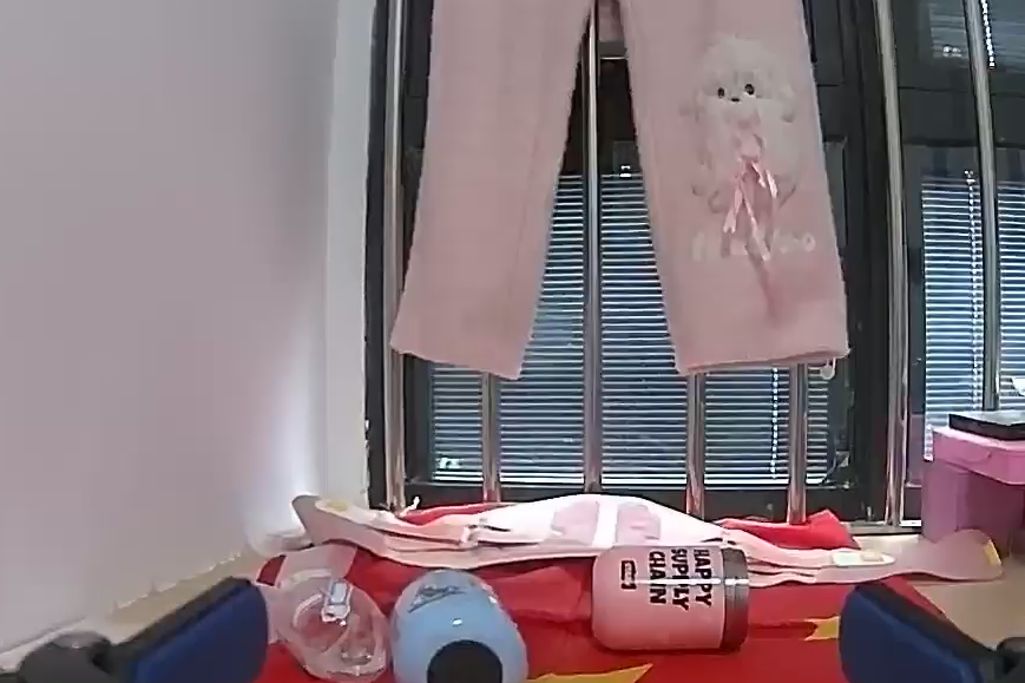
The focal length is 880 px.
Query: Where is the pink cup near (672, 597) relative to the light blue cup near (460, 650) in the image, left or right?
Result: right
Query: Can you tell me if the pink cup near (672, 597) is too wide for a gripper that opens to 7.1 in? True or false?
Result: false
